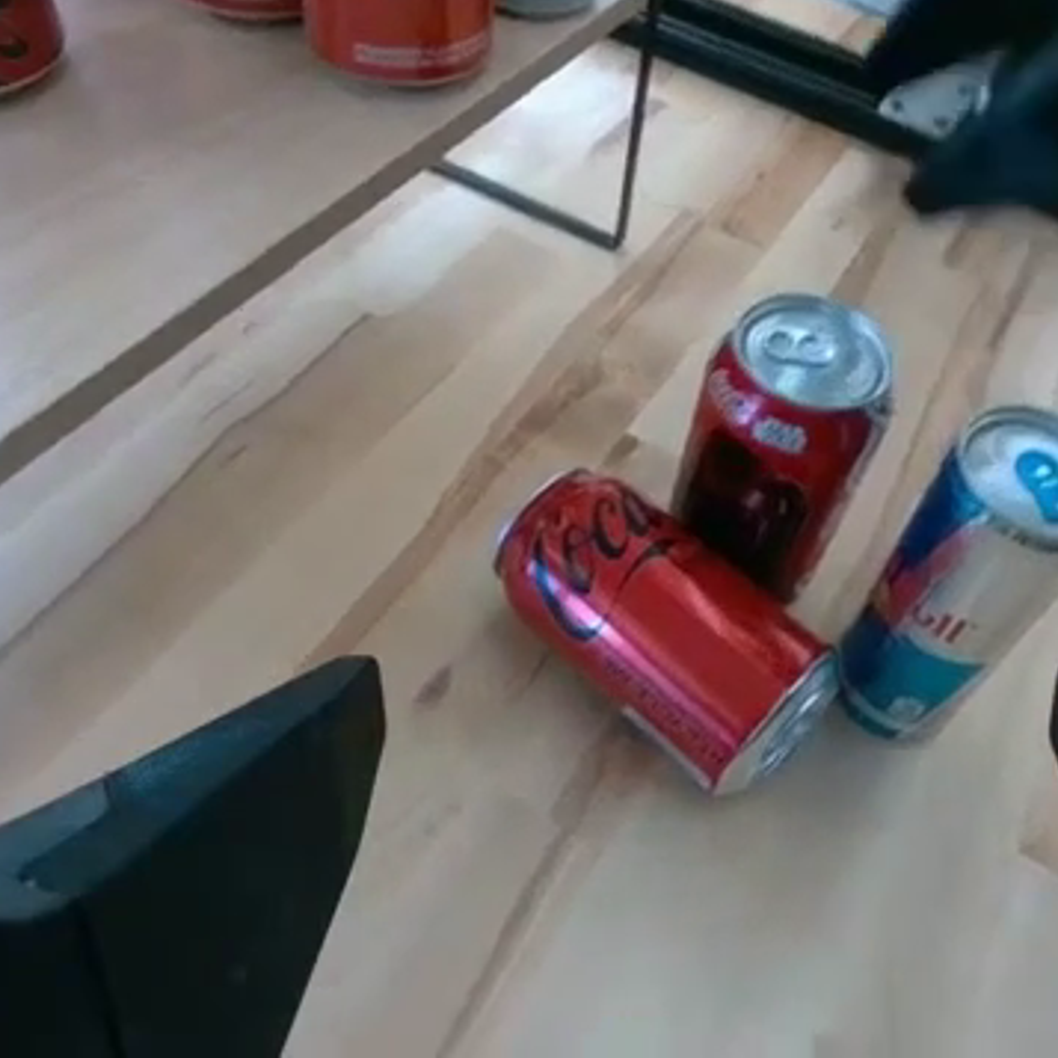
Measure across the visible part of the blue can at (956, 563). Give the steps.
Physical size: about 4.8 cm
Opposite edges: (908, 527), (1034, 621)
Size in the image = sqrt((1034 - 908)^2 + (621 - 527)^2) = 157 px
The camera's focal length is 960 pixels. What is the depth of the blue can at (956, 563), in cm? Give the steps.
Depth = focal length * physical size / size in the image = 960 * 4.8 / 157 = 29.4 cm
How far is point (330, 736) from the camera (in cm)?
9.1
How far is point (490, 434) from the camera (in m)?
0.441
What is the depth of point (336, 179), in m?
0.301
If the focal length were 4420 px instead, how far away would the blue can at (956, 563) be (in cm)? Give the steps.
Depth = focal length * physical size / size in the image = 4420 * 4.8 / 157 = 135.1 cm
